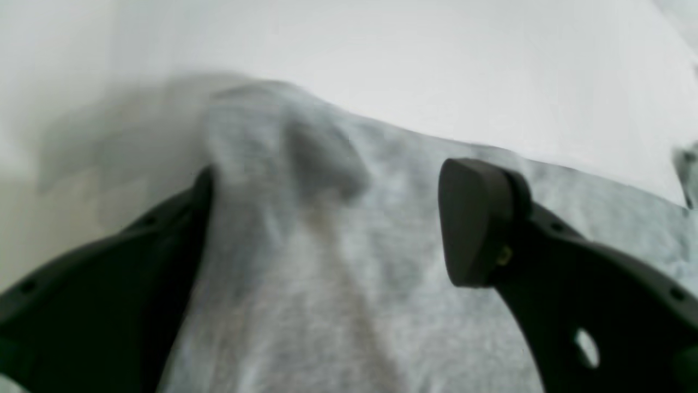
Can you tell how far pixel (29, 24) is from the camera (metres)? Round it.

It's roughly 0.10 m from the lens.

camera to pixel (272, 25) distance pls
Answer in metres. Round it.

It's 0.13 m away.

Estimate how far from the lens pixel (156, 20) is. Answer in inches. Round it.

I'd estimate 4 in.

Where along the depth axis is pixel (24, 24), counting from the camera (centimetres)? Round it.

About 9 cm from the camera.

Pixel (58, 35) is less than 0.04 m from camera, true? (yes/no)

no

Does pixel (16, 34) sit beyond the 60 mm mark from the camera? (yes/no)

yes

